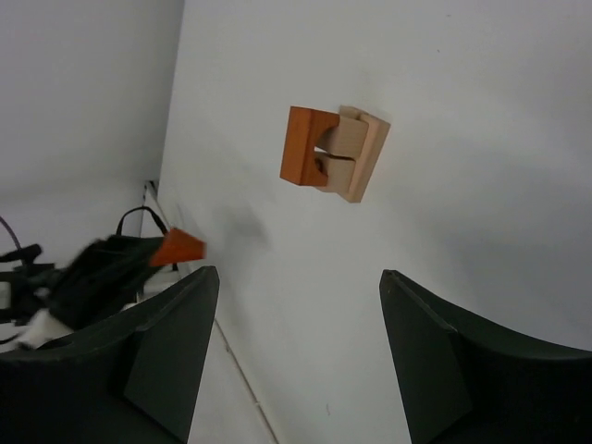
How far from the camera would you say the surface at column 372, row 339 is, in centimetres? 33 centimetres
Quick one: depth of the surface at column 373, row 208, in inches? 13 inches
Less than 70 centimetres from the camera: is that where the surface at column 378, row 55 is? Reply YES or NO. YES
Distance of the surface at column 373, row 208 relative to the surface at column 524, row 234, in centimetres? 13 centimetres
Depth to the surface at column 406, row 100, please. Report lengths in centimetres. 29 centimetres
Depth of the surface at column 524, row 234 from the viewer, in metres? 0.22 metres
